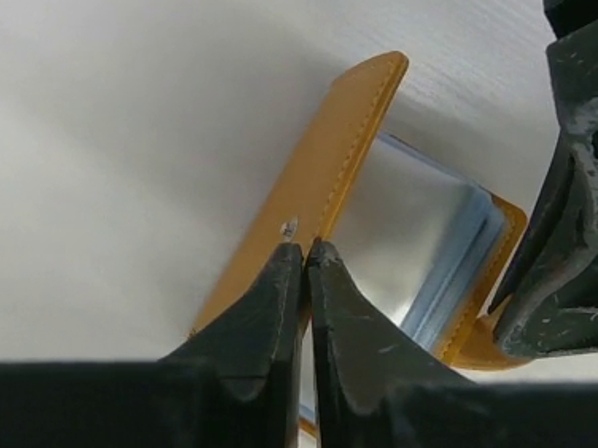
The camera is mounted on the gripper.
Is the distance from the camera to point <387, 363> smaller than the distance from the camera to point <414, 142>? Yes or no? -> Yes
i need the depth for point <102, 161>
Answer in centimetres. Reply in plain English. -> From the lens, point <102, 161> is about 22.2 cm away.
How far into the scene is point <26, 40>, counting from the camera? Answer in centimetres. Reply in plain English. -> Measured from the camera, point <26, 40> is 22.2 cm away.
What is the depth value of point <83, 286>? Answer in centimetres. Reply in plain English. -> Point <83, 286> appears at a camera distance of 22.1 cm.
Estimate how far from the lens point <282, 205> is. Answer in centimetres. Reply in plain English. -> Point <282, 205> is at a depth of 20.1 cm.
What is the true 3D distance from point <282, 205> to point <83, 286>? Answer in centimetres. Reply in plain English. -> Between point <282, 205> and point <83, 286>, the distance is 7.8 cm.
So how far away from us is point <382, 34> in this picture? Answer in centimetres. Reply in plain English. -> Looking through the camera, point <382, 34> is about 22.8 cm away.
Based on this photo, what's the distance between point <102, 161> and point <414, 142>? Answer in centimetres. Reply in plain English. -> The distance from point <102, 161> to point <414, 142> is 11.3 cm.
